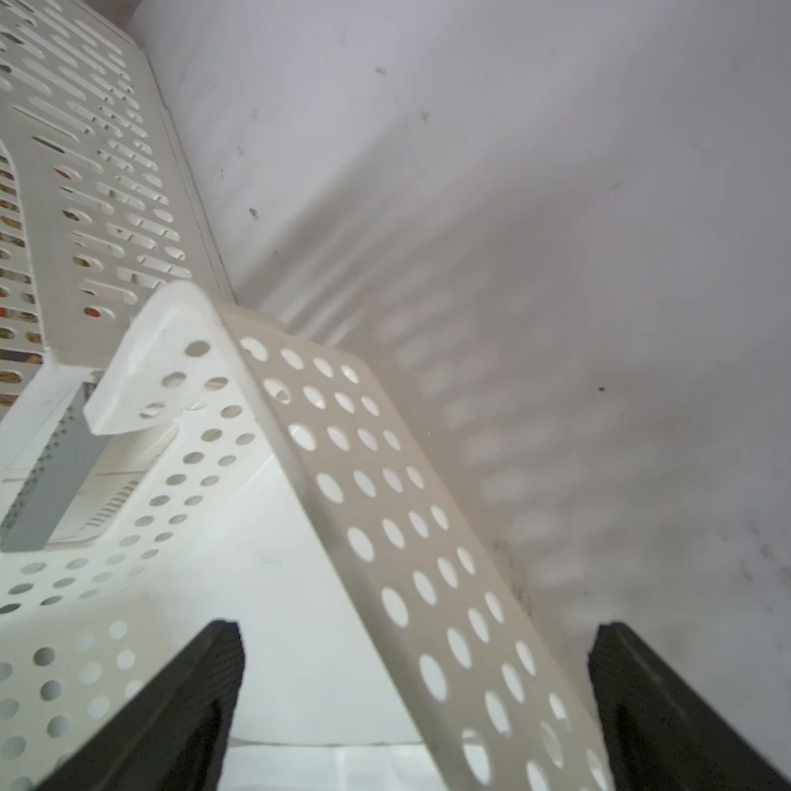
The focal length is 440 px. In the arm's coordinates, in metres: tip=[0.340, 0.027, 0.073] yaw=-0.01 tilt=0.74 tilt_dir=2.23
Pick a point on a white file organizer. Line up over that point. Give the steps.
White file organizer: pixel (216, 393)
Going straight down, the gripper lands at: (410, 646)
Gap right in the picture ≈ -0.096 m
Gap up in the picture ≈ 0.057 m
Picture right, in the arm's axes = (cos(yaw), sin(yaw)) = (cos(-0.01), sin(-0.01)) = (1.000, -0.010)
Picture up, in the arm's axes = (-sin(yaw), cos(yaw)) = (0.010, 1.000)
Move = gap right * picture right + gap up * picture up = -0.096 * (1.000, -0.010) + 0.057 * (0.010, 1.000) = (-0.095, 0.058) m
Target = tip + move = (0.340, 0.027) + (-0.095, 0.058) = (0.245, 0.085) m
Distance to move = sqrt((-0.095)^2 + 0.058^2) = 0.111 m
Lined up to begin with (within 0.02 m)? 0.111 >= 0.02, so no
